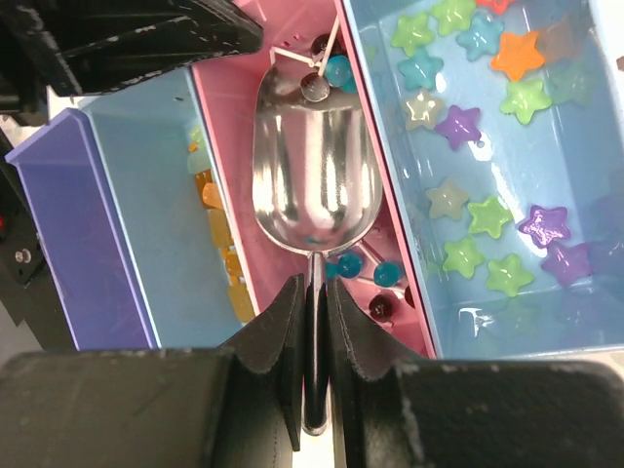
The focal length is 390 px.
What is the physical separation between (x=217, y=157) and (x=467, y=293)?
0.15 m

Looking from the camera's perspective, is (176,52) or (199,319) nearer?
(176,52)

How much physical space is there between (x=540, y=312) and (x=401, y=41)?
0.518 feet

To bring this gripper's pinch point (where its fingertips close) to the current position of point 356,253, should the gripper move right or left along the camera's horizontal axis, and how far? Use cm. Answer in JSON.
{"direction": "right", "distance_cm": 2.3}

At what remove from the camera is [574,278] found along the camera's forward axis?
0.19 meters

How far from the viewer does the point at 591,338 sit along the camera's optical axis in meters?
0.16

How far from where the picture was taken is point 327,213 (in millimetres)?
170

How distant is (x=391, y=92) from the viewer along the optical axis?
0.663ft

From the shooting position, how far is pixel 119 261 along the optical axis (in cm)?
28.1

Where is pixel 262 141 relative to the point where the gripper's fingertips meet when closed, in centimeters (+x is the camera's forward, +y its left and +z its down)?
(3.7, 2.6, -6.6)

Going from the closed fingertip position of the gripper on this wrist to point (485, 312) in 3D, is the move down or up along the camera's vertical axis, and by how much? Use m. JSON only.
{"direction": "down", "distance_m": 0.021}

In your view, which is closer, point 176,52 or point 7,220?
point 176,52

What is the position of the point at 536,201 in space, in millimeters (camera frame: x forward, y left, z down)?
(188, -107, -19)

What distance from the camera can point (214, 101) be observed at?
0.18 meters

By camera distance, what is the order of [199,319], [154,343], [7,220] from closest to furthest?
[154,343], [199,319], [7,220]

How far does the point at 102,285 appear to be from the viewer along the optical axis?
265mm

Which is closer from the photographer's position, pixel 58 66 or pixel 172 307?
pixel 58 66

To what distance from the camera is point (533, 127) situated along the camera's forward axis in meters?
0.18

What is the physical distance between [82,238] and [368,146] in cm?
21.1

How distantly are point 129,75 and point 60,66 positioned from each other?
2.4cm

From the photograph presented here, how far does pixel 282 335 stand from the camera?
0.294 feet

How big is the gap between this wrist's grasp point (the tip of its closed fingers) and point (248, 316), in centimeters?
12.9

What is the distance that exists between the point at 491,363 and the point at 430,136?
0.620 ft

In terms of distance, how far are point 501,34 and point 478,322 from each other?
14.5 centimetres

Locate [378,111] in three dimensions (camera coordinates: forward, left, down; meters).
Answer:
(0.141, -0.022, -0.047)

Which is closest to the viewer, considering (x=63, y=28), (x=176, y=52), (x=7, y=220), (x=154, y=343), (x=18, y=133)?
(x=63, y=28)

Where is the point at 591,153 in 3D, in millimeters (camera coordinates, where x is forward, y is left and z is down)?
(161, -115, -37)
